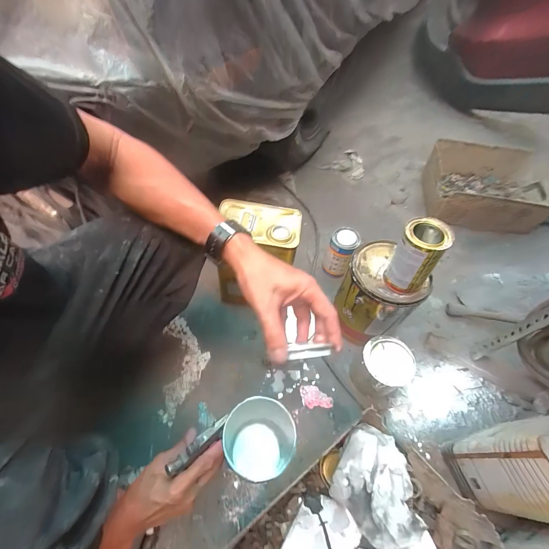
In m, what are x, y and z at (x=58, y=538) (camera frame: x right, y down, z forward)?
(-0.143, 0.174, 0.184)

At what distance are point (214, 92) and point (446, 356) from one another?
2.435ft

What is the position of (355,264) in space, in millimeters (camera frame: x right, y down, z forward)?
(164, -19, 563)

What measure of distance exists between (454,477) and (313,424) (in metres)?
0.27

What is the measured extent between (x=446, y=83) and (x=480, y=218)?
0.72 metres

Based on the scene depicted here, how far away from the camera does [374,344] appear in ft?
1.86

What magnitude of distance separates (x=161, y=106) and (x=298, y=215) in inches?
11.82

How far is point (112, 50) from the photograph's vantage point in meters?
0.39

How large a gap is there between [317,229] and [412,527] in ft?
2.29

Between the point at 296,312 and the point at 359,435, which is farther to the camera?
the point at 359,435

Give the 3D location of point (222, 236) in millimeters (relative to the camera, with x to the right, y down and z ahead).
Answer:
(-59, -43, 314)

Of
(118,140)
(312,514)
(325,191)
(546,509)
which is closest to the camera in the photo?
(118,140)

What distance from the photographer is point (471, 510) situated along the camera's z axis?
1.460 feet

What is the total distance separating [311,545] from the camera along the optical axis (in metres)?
0.44

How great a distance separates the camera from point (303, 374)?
0.64m

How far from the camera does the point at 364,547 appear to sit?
1.443ft

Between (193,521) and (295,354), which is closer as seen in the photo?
(295,354)

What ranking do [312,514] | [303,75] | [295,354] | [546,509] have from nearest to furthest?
[295,354] < [546,509] < [312,514] < [303,75]

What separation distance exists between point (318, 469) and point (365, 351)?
23.1 cm

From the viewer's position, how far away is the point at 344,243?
70.1cm

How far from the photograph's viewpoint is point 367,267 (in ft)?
1.85

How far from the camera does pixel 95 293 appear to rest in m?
0.34

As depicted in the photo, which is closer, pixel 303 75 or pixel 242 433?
pixel 242 433
